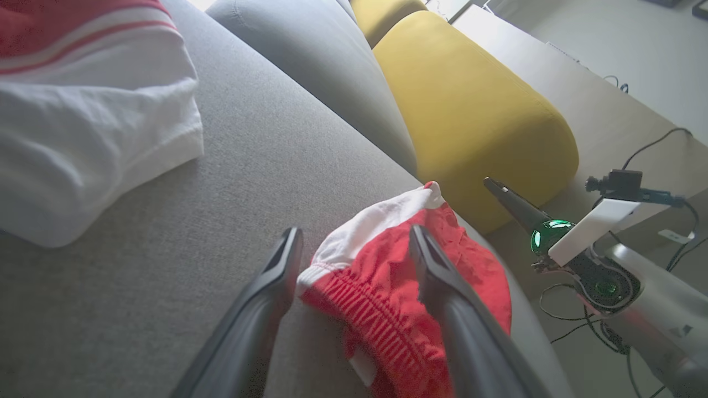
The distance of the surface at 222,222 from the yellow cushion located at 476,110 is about 0.770 meters.
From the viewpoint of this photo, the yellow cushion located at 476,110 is 0.734 meters away.
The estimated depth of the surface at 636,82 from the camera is 0.977 meters.
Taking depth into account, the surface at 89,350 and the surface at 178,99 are 0.115 meters apart.
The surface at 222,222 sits 0.141 meters from the camera.
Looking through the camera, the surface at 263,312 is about 0.071 meters away.
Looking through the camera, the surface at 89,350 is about 0.084 meters away.
